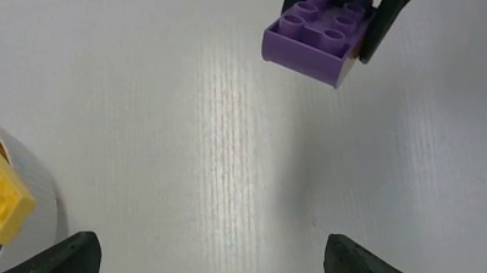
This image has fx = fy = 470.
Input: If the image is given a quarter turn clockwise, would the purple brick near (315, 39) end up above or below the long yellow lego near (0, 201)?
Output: Below
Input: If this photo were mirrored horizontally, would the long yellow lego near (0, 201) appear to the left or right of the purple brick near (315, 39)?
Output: Right
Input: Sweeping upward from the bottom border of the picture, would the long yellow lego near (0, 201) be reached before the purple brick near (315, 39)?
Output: Yes
